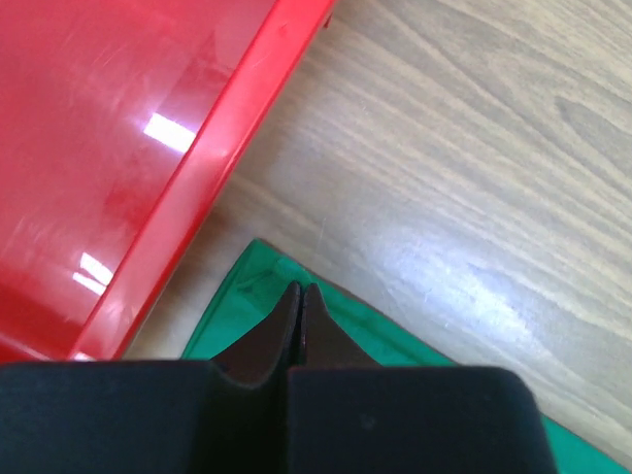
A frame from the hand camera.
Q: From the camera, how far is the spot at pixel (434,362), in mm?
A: 208 millimetres.
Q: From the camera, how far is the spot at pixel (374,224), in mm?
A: 200 millimetres.
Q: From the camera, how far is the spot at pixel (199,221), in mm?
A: 119 millimetres.
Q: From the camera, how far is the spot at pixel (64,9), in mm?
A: 175 millimetres.
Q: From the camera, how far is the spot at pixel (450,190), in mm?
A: 201 millimetres.
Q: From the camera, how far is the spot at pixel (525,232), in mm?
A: 207 millimetres.
